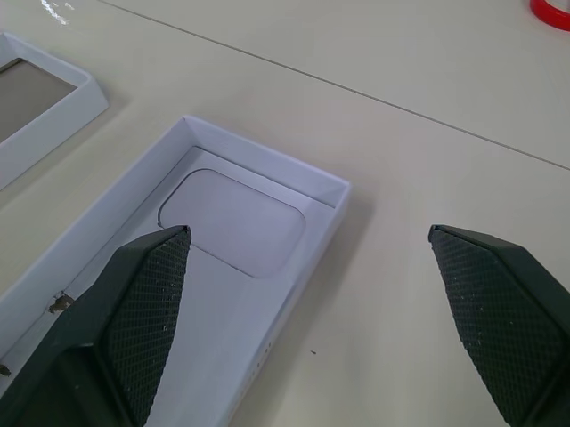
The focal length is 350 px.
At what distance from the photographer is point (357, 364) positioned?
0.150 meters

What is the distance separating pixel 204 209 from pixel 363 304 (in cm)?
10.0

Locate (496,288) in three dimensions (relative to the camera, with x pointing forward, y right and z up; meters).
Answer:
(0.072, 0.045, -0.016)

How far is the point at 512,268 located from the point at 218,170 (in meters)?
0.172

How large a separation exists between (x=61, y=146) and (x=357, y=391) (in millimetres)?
237

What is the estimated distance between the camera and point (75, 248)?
0.184m

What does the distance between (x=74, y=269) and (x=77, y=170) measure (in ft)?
0.245

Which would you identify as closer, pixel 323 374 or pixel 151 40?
pixel 323 374

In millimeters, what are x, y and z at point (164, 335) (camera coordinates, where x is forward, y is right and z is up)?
(78, -26, -28)

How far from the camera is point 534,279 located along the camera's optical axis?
0.217ft

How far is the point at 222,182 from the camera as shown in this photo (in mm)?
209

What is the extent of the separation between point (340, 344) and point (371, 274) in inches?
1.49

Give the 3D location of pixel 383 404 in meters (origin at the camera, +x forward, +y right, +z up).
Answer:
(0.140, 0.041, -0.077)

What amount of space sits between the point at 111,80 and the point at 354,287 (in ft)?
0.793

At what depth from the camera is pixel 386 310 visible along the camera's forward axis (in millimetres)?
162

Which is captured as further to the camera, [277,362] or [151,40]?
[151,40]

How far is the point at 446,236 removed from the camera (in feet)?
0.310

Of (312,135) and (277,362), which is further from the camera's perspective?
(312,135)

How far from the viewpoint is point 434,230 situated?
0.102 m

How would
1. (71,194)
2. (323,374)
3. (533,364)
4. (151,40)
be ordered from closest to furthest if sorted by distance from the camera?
(533,364) < (323,374) < (71,194) < (151,40)

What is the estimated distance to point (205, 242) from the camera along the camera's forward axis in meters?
0.187

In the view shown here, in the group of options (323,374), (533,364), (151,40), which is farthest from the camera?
(151,40)

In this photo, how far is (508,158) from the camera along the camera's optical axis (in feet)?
0.680
